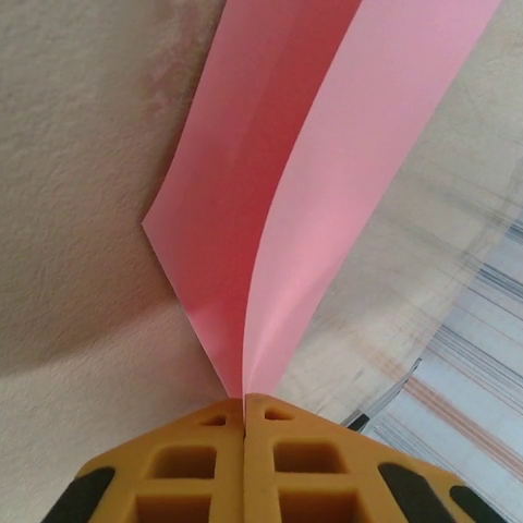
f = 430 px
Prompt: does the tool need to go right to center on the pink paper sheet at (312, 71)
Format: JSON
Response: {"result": true}

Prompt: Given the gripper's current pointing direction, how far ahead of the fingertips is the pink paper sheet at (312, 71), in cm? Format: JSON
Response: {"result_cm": 1.2}

